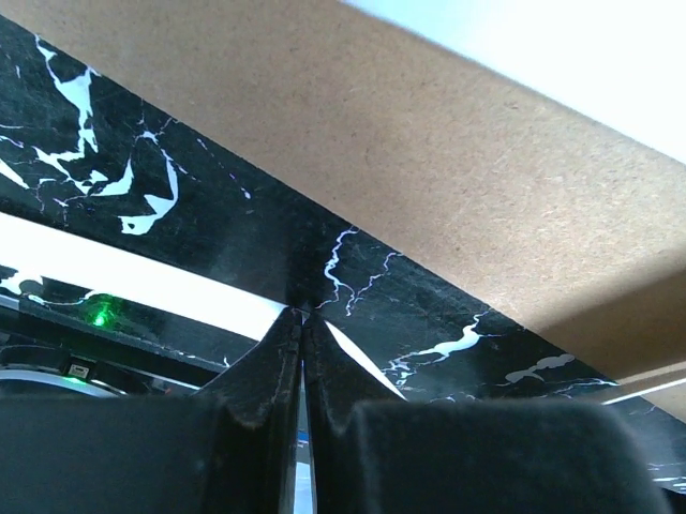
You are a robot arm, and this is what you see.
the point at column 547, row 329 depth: 5 inches
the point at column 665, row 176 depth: 3 inches
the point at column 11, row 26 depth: 3 inches
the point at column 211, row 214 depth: 4 inches
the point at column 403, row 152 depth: 4 inches
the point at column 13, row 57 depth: 3 inches
